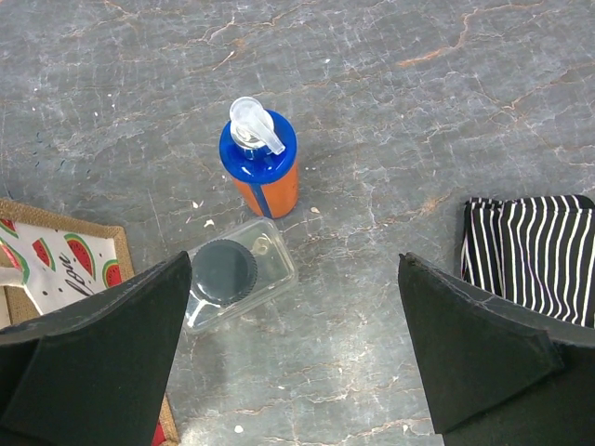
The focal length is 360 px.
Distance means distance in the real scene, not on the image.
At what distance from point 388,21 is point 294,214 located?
25.6 centimetres

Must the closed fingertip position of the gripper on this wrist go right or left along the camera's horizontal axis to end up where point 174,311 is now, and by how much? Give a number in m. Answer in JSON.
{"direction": "left", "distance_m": 0.042}

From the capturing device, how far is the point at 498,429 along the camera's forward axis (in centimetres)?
7.9

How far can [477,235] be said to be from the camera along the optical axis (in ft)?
1.12

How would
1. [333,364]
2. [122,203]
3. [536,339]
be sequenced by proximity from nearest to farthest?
[536,339] < [333,364] < [122,203]

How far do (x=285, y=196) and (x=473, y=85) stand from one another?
0.866ft

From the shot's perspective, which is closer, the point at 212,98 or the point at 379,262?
the point at 379,262

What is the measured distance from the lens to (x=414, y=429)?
340mm

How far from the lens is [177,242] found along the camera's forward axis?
37.7cm

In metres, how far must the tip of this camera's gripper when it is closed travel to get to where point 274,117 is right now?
0.14

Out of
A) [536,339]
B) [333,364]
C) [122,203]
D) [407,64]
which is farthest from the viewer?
[407,64]

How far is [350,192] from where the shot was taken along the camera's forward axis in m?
0.39

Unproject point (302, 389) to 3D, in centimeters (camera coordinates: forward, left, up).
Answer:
(34.8, -0.5, -16.0)

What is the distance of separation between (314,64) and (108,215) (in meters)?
0.28

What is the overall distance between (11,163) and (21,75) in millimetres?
107

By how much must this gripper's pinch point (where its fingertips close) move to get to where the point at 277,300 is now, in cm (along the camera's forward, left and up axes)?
(21.5, 1.8, -6.0)

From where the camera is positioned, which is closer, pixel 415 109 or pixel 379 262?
pixel 379 262

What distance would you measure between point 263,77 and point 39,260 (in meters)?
0.29

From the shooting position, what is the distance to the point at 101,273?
0.31 meters

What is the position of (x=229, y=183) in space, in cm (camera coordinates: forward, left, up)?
(38.8, 7.3, 4.3)

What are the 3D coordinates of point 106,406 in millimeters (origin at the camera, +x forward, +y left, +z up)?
(84, 45, -43)

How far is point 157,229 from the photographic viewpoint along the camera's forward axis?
0.38 m

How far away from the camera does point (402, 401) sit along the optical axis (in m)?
0.34

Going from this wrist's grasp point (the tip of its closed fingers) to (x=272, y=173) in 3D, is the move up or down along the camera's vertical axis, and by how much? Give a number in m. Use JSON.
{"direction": "up", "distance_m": 0.052}

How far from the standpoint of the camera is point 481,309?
0.09 metres

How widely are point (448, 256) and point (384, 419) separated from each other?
171 mm
